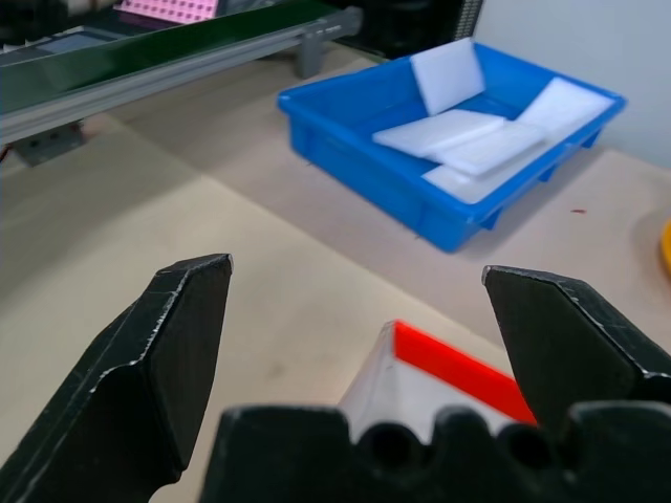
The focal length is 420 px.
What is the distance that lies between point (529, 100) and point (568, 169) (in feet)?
0.42

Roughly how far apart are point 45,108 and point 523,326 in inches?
16.28

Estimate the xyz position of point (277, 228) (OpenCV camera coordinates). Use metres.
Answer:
(-0.047, -0.019, 0.363)

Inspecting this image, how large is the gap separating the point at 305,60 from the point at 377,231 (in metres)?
0.34

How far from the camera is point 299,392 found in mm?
249

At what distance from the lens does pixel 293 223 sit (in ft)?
1.21

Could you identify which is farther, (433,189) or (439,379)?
(433,189)

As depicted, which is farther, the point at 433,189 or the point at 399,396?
the point at 433,189

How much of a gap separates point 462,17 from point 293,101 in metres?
0.40

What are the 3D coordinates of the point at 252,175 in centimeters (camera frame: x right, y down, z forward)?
(-8.0, -7.5, 41.7)

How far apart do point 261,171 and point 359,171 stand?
0.10 m

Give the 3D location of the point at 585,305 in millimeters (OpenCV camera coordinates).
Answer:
(44, 10, 71)

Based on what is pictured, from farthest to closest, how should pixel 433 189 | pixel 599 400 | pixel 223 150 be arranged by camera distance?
1. pixel 223 150
2. pixel 433 189
3. pixel 599 400

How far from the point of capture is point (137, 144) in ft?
1.46

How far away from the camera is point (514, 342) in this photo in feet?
0.30

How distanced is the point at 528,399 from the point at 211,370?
6.4cm

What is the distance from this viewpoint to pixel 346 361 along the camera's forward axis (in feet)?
0.88

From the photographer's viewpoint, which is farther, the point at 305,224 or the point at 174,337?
the point at 305,224

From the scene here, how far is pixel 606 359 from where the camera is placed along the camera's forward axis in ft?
0.21

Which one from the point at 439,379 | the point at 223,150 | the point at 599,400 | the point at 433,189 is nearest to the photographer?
the point at 599,400

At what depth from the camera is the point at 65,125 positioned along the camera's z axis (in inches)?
16.00

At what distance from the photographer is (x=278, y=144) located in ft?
1.51

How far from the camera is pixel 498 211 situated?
14.67 inches
